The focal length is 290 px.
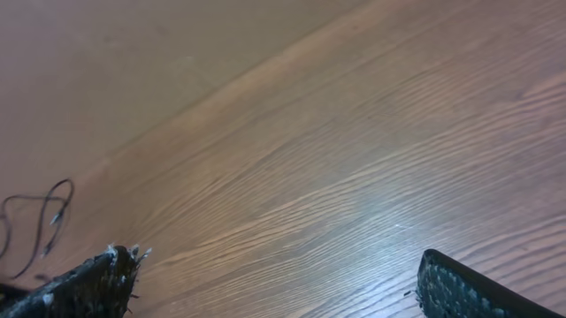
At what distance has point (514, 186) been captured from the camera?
0.367 m

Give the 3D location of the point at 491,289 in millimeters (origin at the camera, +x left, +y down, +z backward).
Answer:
(-50, 31, -67)

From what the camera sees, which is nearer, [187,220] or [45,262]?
[187,220]

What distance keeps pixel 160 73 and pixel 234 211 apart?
37.3 centimetres

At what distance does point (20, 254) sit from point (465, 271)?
3.460 ft

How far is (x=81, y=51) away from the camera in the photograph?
1.902ft

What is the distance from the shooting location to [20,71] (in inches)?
22.87

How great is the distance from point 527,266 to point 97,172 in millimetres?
924

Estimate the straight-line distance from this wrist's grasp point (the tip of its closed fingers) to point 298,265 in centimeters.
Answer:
37.1

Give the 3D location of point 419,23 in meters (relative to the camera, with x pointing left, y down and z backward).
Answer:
(-0.269, -0.260, -0.550)

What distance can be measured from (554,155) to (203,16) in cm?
62.5

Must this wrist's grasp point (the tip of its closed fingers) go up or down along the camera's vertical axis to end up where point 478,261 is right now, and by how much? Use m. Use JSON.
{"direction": "down", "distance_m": 0.092}

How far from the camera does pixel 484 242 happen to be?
35.4cm

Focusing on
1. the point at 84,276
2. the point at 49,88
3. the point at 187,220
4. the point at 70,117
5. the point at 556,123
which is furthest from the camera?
the point at 70,117

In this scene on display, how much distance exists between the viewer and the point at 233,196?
0.555 metres

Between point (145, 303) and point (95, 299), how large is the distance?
1.804 feet

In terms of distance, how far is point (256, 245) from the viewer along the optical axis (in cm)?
48.6

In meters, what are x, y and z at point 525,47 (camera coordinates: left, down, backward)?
(-0.380, -0.172, -0.441)

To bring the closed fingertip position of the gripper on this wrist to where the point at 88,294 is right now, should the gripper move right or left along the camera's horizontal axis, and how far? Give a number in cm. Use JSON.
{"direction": "left", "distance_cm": 4.8}

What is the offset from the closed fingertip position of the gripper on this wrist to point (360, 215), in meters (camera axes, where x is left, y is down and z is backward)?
(-0.121, 0.053, -0.340)

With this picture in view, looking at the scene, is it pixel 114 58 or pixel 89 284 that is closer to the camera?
pixel 89 284

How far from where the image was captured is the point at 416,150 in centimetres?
44.3

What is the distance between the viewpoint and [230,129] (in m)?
0.641

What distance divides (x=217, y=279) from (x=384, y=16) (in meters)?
0.610

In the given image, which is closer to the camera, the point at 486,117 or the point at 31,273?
the point at 486,117

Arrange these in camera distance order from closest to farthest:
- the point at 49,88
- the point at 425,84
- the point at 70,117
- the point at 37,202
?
the point at 425,84, the point at 49,88, the point at 70,117, the point at 37,202

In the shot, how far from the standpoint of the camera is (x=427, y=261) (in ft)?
0.298
